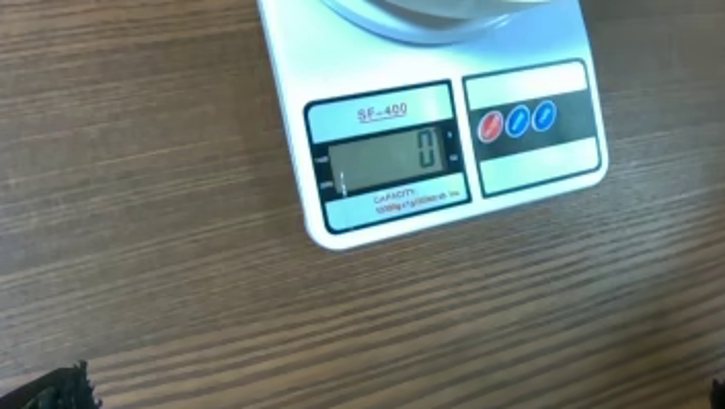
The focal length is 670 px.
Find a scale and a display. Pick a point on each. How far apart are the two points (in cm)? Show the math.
Scale: at (444, 107), depth: about 29.3 cm
Display: at (403, 155), depth: about 28.6 cm
Gap across the image: about 2.8 cm
Depth gap = 29.3 - 28.6 = 0.7 cm
Distance = sqrt(gap across the image^2 + depth gap^2) = sqrt(2.8^2 + 0.7^2) = 2.9 cm
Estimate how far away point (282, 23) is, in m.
0.271
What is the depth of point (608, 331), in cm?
33.2
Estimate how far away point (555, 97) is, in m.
0.315
